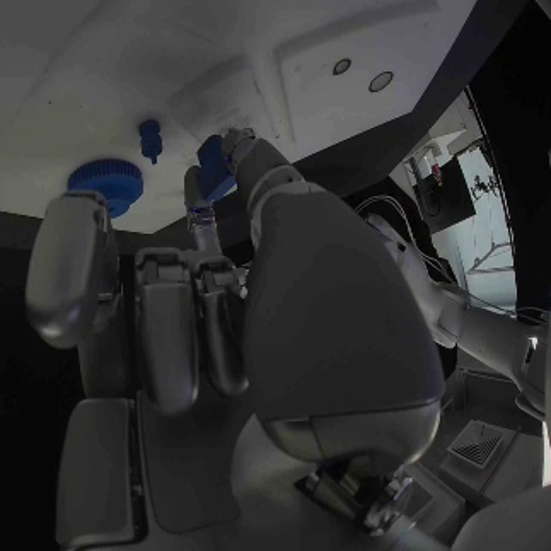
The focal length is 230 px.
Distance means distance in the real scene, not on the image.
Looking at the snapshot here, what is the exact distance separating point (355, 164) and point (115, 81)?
1.237ft

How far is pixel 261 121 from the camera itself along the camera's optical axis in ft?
0.490

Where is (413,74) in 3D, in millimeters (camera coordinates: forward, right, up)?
(150, 127, 134)

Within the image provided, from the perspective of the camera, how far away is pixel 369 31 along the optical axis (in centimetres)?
9.6

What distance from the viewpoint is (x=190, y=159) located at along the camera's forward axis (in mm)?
171

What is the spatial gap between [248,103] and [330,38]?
0.196ft

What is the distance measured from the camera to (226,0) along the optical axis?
0.065 metres

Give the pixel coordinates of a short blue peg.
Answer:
[212, 168]

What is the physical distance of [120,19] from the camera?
0.051 meters

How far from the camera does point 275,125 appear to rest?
6.58 inches

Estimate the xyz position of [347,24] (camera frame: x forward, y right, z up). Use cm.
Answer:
(9.3, 4.4, 10.9)

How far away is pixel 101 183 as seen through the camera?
12.5 cm

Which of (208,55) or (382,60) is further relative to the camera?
(382,60)

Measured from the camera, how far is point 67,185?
120 millimetres

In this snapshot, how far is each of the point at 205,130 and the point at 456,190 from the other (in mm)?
1750

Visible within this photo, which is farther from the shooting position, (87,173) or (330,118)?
(330,118)

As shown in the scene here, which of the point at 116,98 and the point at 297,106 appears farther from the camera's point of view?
the point at 297,106
